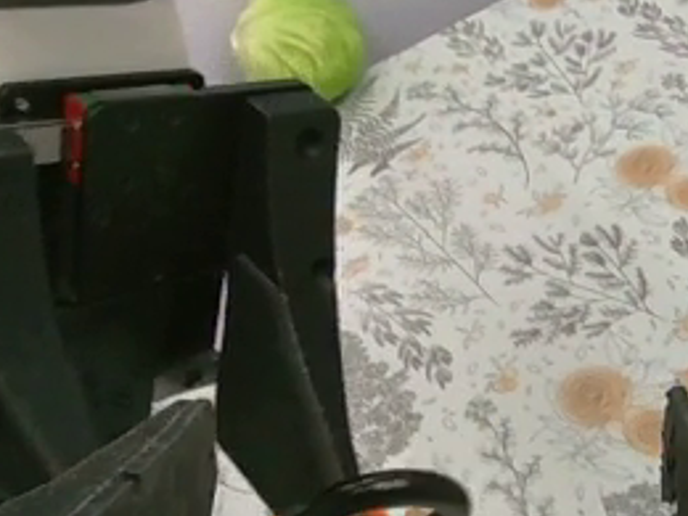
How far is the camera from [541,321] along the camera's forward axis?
60.3 cm

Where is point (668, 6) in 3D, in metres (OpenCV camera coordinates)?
(0.246, -0.191, 0.772)

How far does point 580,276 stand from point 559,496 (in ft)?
0.492

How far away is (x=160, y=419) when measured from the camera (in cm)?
13.4

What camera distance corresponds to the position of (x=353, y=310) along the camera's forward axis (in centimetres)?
65.9

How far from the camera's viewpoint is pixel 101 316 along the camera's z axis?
0.845ft

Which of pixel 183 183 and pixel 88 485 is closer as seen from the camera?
pixel 88 485

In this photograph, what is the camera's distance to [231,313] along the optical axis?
10.67 inches

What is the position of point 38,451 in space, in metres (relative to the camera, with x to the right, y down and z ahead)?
(-0.061, 0.039, 0.214)

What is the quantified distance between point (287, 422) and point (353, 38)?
1.858 feet

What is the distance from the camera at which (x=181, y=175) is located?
25.1cm

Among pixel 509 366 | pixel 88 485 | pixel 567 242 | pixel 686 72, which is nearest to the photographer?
pixel 88 485

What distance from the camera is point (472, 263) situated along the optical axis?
0.654m

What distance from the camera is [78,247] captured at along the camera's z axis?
246mm

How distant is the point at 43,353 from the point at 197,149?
0.062 m

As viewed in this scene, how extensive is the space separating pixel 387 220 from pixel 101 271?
46.4 cm

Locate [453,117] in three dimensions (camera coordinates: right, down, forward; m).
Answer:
(0.081, -0.102, 0.761)

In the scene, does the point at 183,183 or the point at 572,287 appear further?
the point at 572,287

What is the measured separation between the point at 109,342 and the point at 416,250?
430 mm

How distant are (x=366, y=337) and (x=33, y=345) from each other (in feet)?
1.415

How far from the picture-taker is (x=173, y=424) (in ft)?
0.433

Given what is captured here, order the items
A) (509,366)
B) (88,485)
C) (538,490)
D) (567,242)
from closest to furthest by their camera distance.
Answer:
1. (88,485)
2. (538,490)
3. (509,366)
4. (567,242)

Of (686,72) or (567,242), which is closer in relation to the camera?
(567,242)
